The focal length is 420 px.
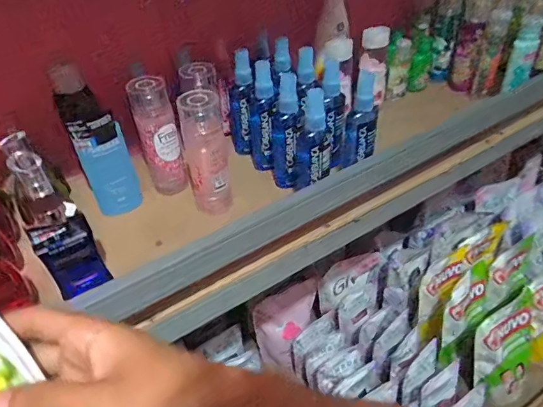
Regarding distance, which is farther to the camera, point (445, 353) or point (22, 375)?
point (445, 353)

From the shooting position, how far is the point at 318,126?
1.525 ft

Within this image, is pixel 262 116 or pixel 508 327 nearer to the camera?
pixel 262 116

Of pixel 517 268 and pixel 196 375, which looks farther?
pixel 517 268

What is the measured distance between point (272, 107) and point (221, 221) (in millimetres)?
161

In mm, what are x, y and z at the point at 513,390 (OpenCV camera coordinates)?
(416, 321, 713)

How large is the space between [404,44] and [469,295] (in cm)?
44.6

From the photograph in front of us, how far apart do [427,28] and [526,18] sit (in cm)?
16.7

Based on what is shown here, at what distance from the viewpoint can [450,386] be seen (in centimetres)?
63.7

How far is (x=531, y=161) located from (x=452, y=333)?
1.847 feet

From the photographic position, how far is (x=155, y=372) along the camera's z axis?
0.797 feet

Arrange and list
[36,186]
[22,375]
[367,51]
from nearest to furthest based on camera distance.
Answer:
[22,375]
[36,186]
[367,51]

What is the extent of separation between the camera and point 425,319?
764 millimetres

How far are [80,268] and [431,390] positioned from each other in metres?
0.519

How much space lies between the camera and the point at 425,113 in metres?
0.788

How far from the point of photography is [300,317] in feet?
2.542

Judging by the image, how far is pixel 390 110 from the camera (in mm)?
744

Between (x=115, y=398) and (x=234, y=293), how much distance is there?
12.99 inches

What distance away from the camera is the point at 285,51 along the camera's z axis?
0.577m

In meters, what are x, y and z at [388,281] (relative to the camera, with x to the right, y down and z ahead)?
(0.233, 0.155, 0.835)

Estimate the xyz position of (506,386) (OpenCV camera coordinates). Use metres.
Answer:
(0.395, 0.308, 0.699)

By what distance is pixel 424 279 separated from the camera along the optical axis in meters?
0.761

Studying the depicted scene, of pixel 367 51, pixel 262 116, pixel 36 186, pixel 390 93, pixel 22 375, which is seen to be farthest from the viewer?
pixel 390 93
